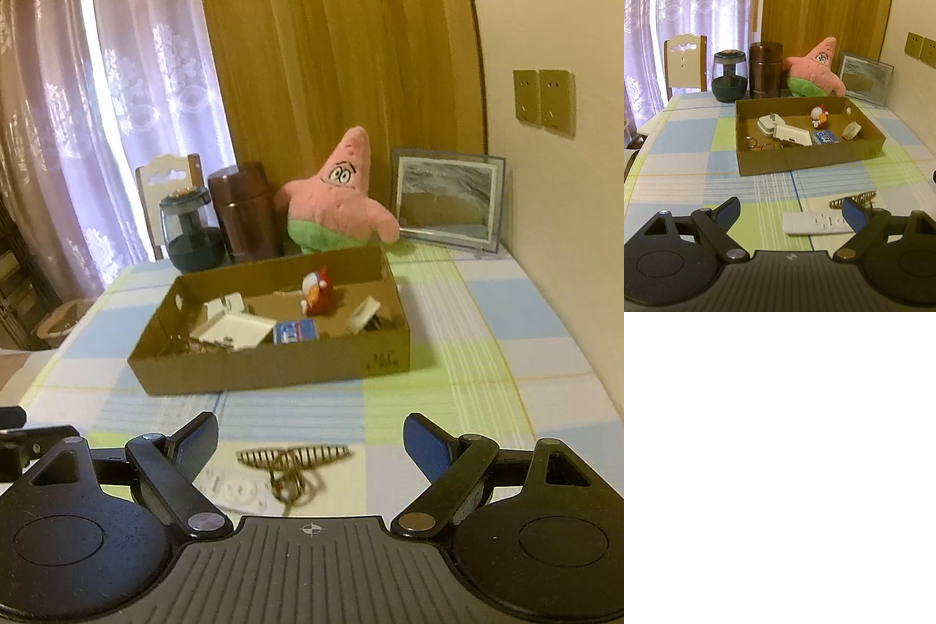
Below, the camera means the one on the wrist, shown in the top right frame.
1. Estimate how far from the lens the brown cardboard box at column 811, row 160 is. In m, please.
Around 0.381 m
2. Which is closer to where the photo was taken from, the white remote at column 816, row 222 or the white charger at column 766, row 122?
The white remote
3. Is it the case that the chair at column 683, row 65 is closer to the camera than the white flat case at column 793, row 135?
Nope
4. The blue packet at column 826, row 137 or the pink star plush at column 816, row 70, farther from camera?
The pink star plush
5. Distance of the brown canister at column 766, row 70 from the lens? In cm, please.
Around 54.1 cm
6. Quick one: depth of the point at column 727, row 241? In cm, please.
Around 6.9 cm
